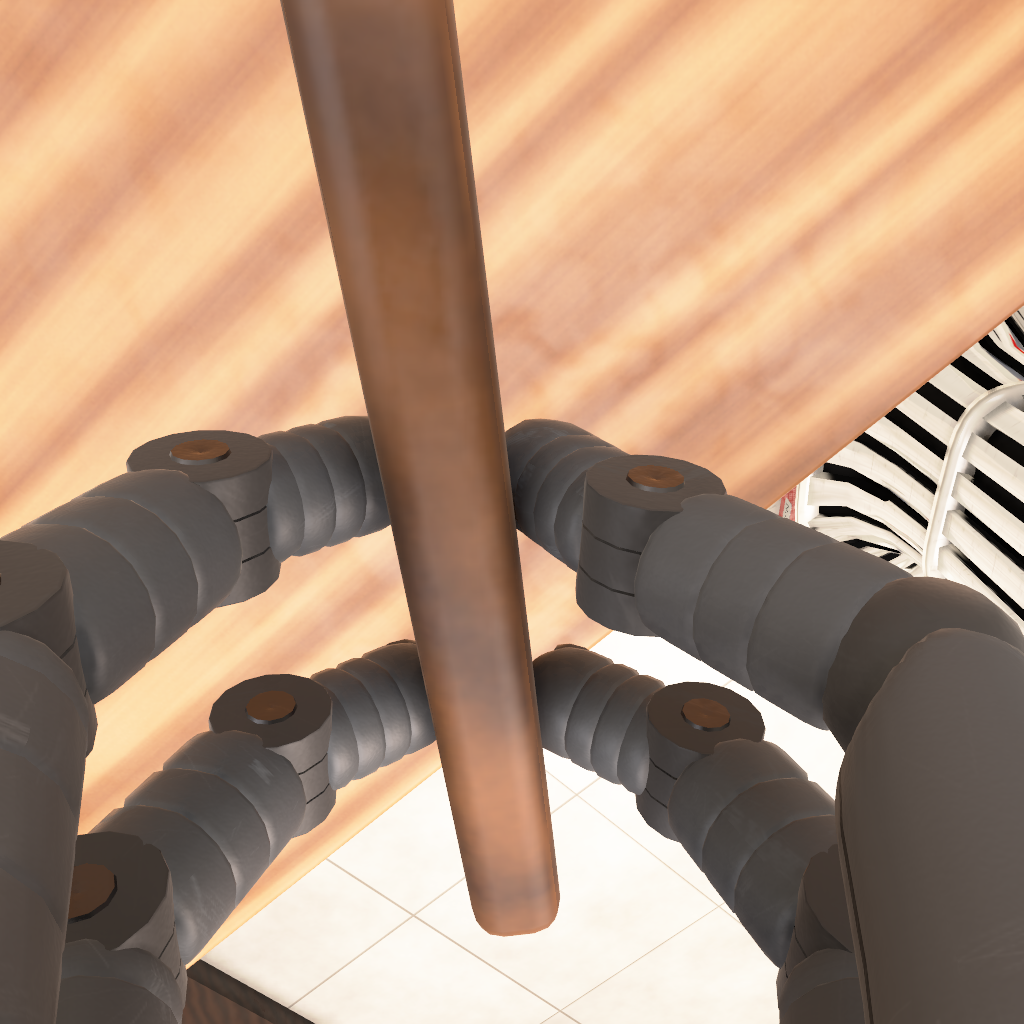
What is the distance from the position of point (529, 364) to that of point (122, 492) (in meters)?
0.31

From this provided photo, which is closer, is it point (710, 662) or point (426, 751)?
point (710, 662)

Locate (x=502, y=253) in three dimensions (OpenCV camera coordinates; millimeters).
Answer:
(-4, -104, 370)

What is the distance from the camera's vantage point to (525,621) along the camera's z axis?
0.394 feet

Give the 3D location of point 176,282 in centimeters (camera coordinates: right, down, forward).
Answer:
(-13.4, -9.2, 36.7)

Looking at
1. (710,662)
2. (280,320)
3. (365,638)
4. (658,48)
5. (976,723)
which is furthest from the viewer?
(365,638)

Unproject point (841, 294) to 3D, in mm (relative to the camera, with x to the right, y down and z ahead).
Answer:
(138, -91, 385)

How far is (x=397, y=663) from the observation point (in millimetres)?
134

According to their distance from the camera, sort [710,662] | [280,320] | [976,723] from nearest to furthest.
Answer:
[976,723] < [710,662] < [280,320]

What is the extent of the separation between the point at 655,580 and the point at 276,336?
1.031 feet

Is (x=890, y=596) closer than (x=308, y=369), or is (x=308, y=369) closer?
(x=890, y=596)

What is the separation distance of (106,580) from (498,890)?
8.8 centimetres

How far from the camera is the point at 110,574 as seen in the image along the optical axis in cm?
8.5

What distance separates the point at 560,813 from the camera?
1.59 metres

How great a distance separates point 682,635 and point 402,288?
0.05 meters

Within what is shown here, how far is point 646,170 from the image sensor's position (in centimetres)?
35.9

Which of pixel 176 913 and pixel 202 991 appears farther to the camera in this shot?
pixel 202 991

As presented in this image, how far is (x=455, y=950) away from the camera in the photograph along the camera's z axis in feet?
5.66

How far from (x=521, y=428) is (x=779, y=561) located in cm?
4.3

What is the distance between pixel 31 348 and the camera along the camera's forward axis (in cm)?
37.6

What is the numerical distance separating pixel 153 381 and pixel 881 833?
1.231ft

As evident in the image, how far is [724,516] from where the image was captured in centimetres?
9.6

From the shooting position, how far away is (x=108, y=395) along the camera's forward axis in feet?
1.27
